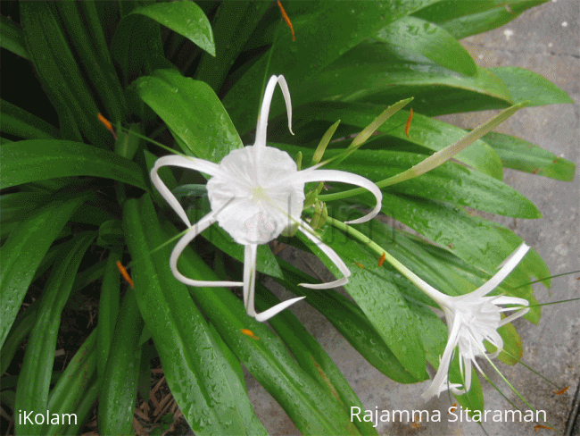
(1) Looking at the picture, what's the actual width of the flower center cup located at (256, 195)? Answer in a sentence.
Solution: In reality, the flower center cup located at (256, 195) is 6.1 cm wide.
